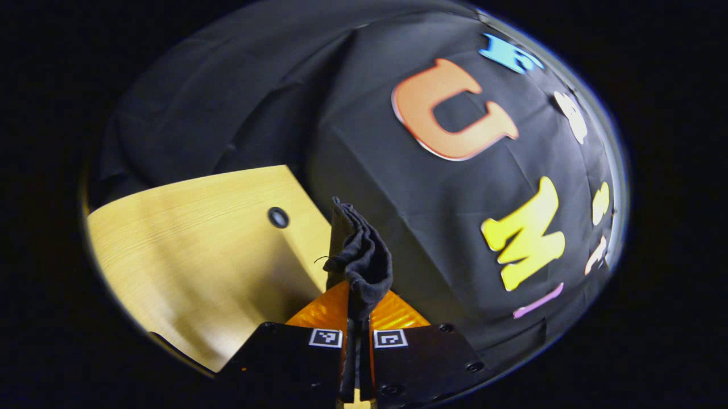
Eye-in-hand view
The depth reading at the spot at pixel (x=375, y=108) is 37 cm.
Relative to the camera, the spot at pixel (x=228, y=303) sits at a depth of 16 cm.
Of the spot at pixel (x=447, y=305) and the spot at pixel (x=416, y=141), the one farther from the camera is the spot at pixel (x=447, y=305).
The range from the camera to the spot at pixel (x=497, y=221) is 39 cm.
